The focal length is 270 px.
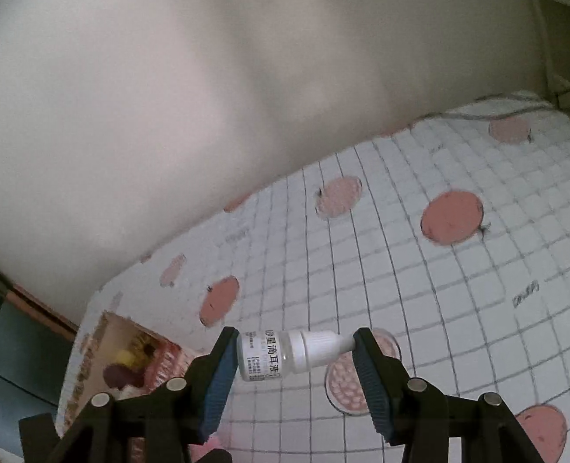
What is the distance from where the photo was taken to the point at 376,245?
253mm

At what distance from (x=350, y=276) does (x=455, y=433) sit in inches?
7.83

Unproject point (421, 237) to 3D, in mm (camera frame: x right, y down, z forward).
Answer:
(127, 3, 230)

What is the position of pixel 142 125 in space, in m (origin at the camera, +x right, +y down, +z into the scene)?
(-0.260, -0.202, 0.420)

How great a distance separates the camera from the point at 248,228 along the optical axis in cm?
40.0

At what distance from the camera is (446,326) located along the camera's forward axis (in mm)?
167

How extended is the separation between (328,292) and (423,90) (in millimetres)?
361

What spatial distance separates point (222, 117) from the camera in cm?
41.8

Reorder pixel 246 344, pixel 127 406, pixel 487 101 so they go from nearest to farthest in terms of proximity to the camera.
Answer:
pixel 127 406, pixel 246 344, pixel 487 101

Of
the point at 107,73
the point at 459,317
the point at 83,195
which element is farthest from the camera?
the point at 83,195

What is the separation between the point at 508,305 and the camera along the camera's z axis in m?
0.144

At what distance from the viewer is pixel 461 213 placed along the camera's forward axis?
0.219 meters

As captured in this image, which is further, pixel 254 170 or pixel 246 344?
pixel 254 170

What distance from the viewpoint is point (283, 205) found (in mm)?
386

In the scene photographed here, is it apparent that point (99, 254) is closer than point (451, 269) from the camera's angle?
No

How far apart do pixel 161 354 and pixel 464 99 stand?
21.61 inches

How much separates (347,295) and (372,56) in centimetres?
34.8

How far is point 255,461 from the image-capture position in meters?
0.168

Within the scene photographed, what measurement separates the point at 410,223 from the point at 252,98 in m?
0.309

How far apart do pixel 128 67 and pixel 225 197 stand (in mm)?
326

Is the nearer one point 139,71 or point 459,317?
point 459,317

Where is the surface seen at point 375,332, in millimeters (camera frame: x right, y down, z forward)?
(73, 81, 198)

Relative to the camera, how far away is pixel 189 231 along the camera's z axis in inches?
20.49
